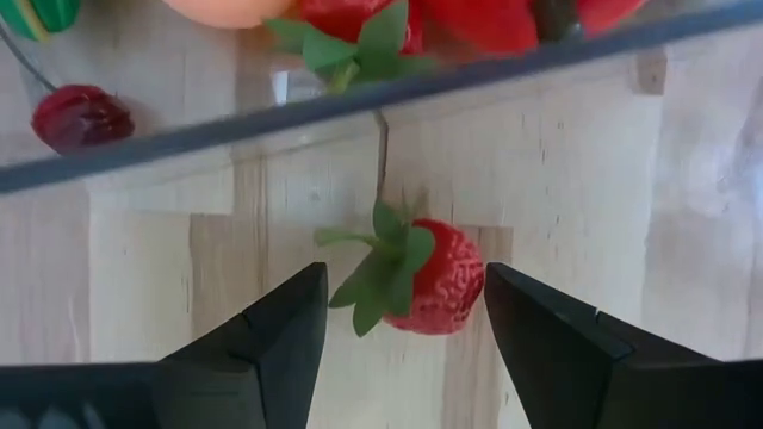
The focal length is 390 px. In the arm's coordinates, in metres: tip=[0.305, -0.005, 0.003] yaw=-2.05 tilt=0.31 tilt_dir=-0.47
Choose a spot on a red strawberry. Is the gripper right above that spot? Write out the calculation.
Red strawberry: pixel (425, 280)
Where the gripper would land: (417, 279)
Offset right in the picture ≈ 0.001 m
Offset up in the picture ≈ 0.002 m
Picture right, in the arm's axes = (cos(yaw), sin(yaw)) = (cos(-2.05), sin(-2.05)) = (-0.461, -0.887)
Picture up, in the arm's axes = (-sin(yaw), cos(yaw)) = (0.887, -0.461)
Move = offset right · picture right + offset up · picture up = 0.001 · (-0.461, -0.887) + 0.002 · (0.887, -0.461) = (0.001, -0.002) m
New position = tip + move = (0.305, -0.005) + (0.001, -0.002) = (0.306, -0.007) m
Length of the move = √(0.001² + (-0.002)²) = 0.002 m
Lined up (within 0.02 m)? 0.002 < 0.02, so yes
